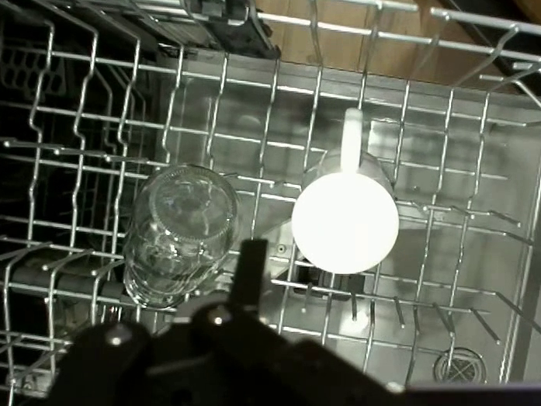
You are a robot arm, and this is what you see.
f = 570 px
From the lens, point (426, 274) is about 89.8 cm away.
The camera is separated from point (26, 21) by 53.4 cm.
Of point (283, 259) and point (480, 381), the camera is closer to point (283, 259).
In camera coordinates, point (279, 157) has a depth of 96.9 cm.
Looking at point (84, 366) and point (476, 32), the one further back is point (476, 32).
